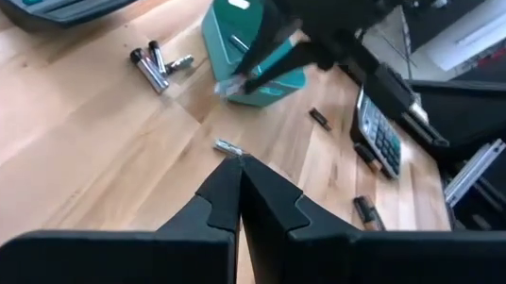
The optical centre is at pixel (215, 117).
Give the vector from the gripper fingertips to the black-and-copper battery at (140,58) in m, in the camera frame with x right, y down, z forward. Answer: (-0.085, -0.078, 0.198)
